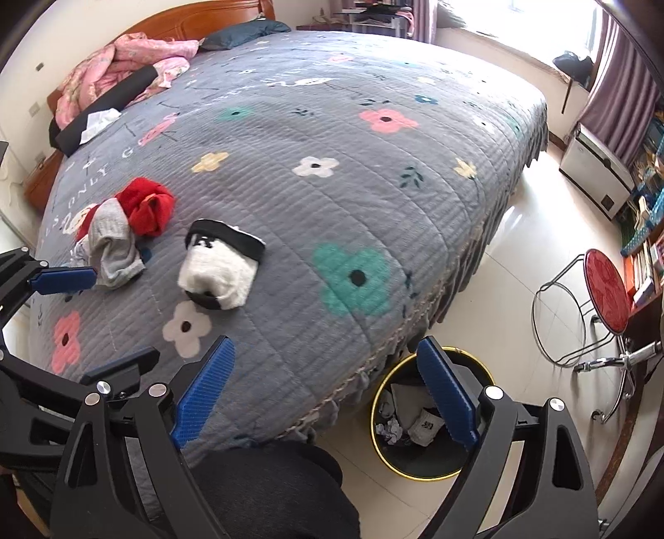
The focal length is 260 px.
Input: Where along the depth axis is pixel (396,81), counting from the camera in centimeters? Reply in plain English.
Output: The distance from the camera to pixel (396,81) is 47.6 centimetres.
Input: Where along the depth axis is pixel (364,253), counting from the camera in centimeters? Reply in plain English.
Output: The distance from the camera to pixel (364,253) is 24.2 centimetres.
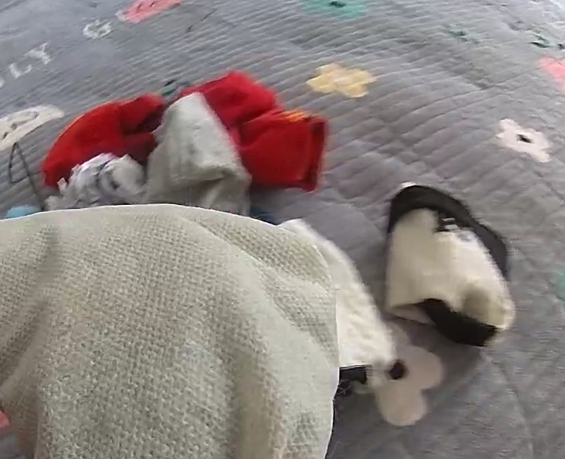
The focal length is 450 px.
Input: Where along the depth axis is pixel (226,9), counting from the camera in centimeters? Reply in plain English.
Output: The distance from the camera to pixel (226,9) is 46.6 centimetres.
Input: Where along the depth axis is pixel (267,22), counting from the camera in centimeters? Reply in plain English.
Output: The distance from the camera to pixel (267,22) is 43.7 centimetres.
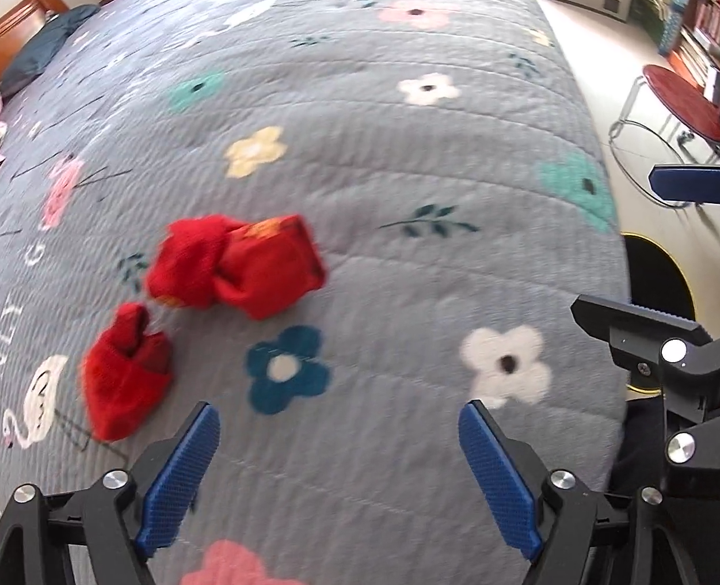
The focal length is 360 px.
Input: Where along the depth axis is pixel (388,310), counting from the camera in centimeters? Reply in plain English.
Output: The distance from the camera to pixel (388,310) is 20.6 centimetres.
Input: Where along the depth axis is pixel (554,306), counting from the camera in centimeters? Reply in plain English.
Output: The distance from the camera to pixel (554,306) is 19.2 centimetres.
